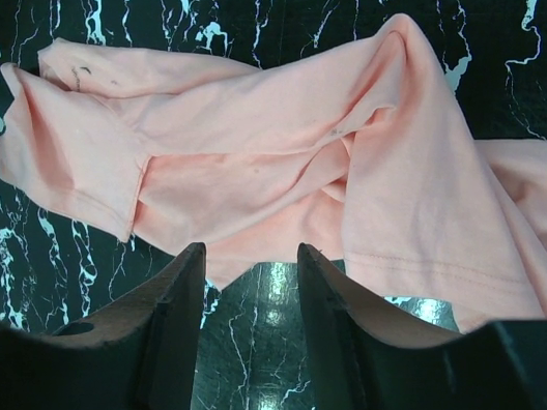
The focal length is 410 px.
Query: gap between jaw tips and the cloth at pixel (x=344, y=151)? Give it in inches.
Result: 5.9
